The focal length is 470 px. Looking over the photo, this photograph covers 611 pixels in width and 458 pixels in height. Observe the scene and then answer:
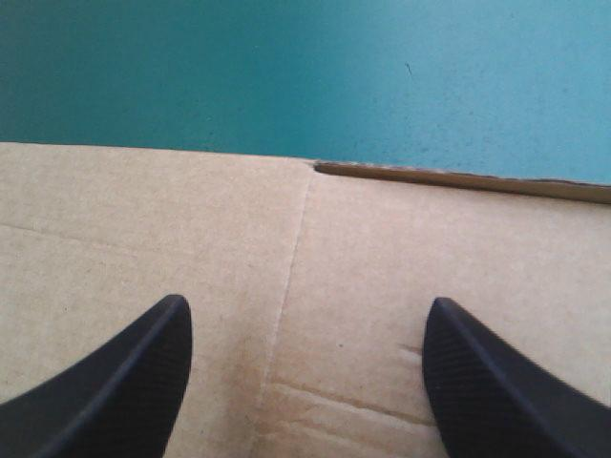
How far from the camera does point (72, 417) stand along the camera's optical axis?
0.067 meters

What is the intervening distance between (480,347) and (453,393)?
16 millimetres

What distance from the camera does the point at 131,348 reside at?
9.0 cm

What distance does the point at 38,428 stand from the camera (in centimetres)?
6.4

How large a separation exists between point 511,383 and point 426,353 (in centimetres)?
4.0

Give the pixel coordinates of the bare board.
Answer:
(286, 219)

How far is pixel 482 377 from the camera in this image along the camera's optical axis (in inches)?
3.51

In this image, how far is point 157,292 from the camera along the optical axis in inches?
6.59

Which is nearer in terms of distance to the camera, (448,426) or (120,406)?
(120,406)

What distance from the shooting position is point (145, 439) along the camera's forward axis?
0.302ft

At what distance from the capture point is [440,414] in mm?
110

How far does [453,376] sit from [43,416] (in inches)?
3.07

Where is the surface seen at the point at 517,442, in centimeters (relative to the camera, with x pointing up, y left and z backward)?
(-3.7, -3.4, -7.5)

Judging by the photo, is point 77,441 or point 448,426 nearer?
point 77,441

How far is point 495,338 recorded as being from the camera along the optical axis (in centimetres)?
9.9

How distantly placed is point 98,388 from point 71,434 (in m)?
0.013

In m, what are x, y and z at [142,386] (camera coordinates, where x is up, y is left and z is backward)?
(-0.034, 0.030, -0.089)
